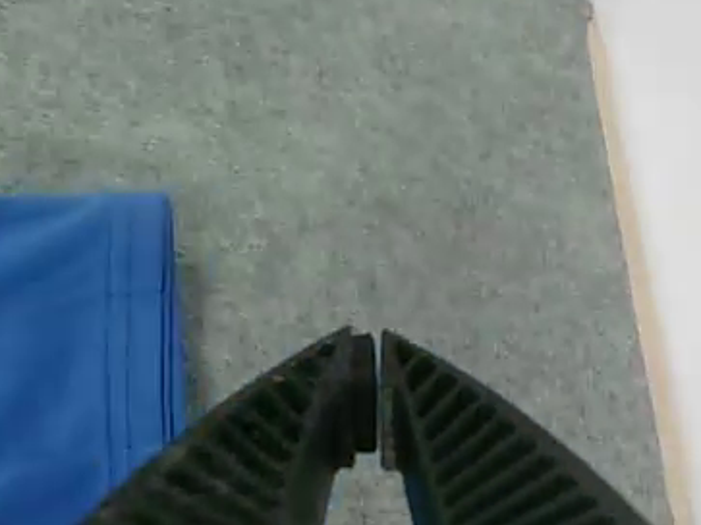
- How much farther away does the table at (306, 80) sit than the spot at pixel (66, 344)? In centimeters, please. No need to be exact. Don't use digits.
- ten centimetres
- From where this photo was taken, how far away is the spot at pixel (178, 282)? In centimeters, please. No need to be exact. Don't use digits.
- thirty-six centimetres
- Measure the table at (306, 80) to the spot at pixel (76, 338), straight line. In centimeters, please. No need to be exact. Don't use digits.
- seventeen centimetres
- How much further from the lens than the spot at pixel (615, 520) is the spot at pixel (76, 338)? In centimeters, please. No need to be exact. Don't use digits.
- twenty-three centimetres
- Give me the depth of the spot at pixel (246, 166). In centimeters, please. No need to be exact. Don't use digits.
- thirty-nine centimetres
- Calculate the distance from the spot at pixel (313, 66) to the spot at pixel (615, 520). In centimeters, please. No need to be exact. Don't use digits.
- thirty-five centimetres
